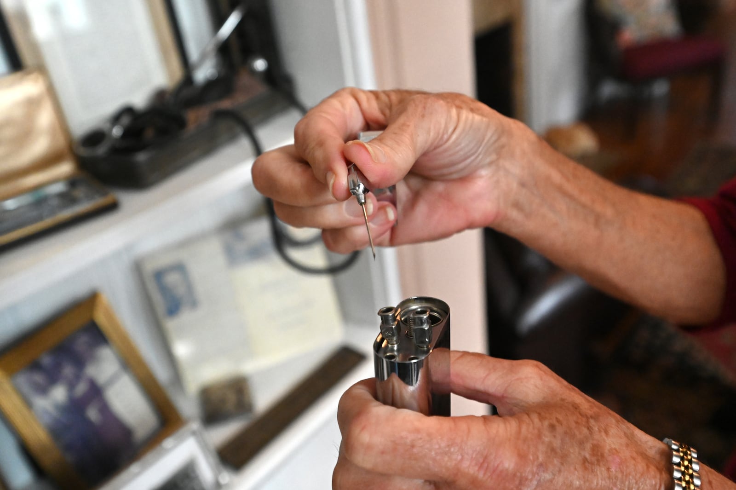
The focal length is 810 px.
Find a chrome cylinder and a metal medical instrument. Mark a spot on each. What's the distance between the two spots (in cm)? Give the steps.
Chrome cylinder: at (413, 354), depth ~ 38.9 cm
Metal medical instrument: at (364, 190), depth ~ 42.5 cm
Offset in the image plane ~ 8.5 cm
Depth offset = 42.5 - 38.9 = 3.6 cm
Total distance = sqrt(offset in the image plane**2 + depth offset**2) = sqrt(8.5**2 + 3.6**2) = 9.2 cm
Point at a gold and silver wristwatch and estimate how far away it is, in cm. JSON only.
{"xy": [684, 466], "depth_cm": 42.5}
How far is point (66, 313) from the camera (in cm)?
59.7
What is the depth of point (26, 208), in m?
0.530
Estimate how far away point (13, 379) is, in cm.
55.5
